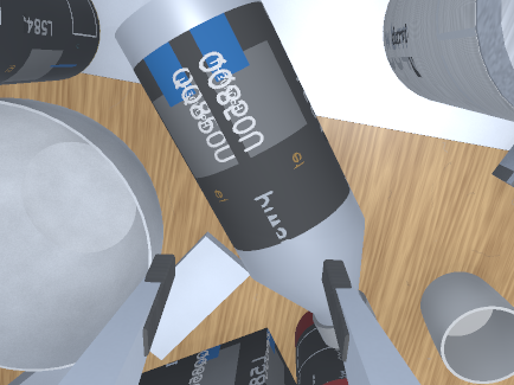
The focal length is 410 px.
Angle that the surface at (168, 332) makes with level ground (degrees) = 0
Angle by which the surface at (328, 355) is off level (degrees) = 90
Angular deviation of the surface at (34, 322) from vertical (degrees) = 16
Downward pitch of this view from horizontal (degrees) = 72
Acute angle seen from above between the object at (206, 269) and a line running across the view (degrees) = 48
